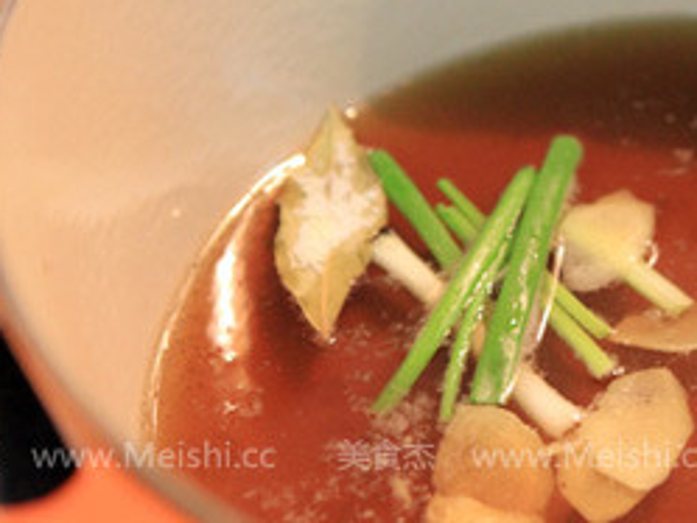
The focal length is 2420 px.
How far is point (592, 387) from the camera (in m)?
0.446
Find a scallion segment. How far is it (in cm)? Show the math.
Location: (522, 272)
Endpoints: (482, 404), (566, 135)
Size in the image = sqrt((566 - 482)^2 + (404 - 135)^2) = 282 px
True size ≈ 5.3 cm
Depth = focal length * true size / size in the image = 2420 * 5.3 / 282 = 45.5 cm
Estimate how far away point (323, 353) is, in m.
0.455
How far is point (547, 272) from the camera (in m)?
0.464
